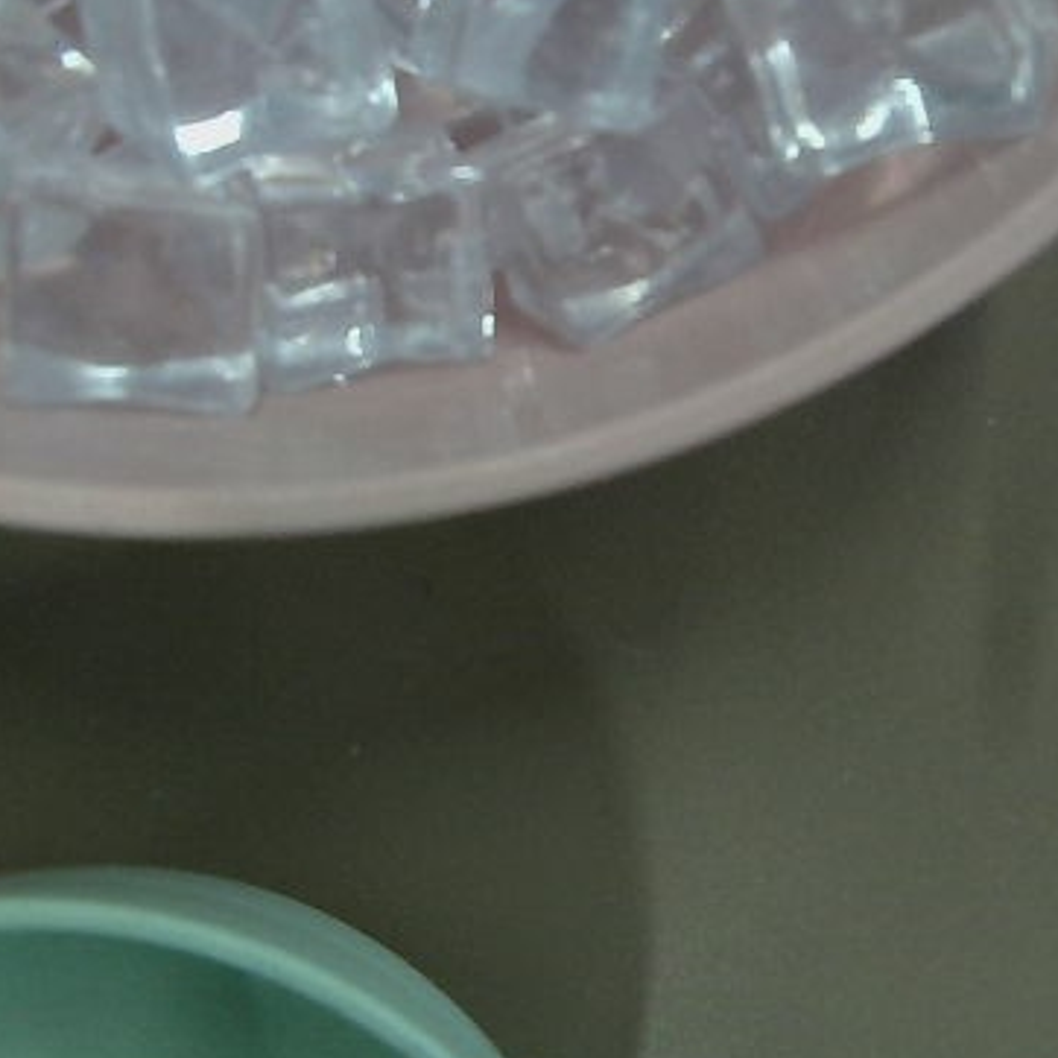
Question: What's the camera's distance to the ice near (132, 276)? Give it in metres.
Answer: Approx. 0.127m

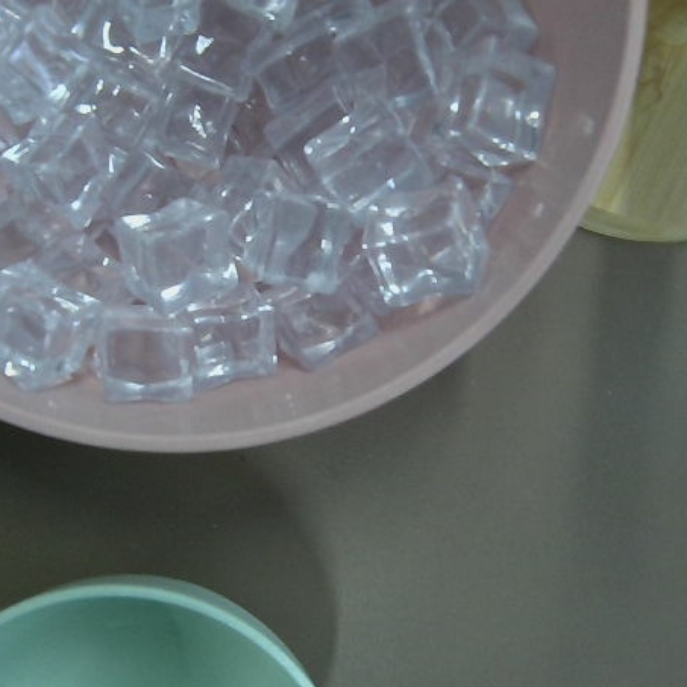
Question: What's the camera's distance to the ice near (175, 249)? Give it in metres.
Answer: Approx. 0.183m

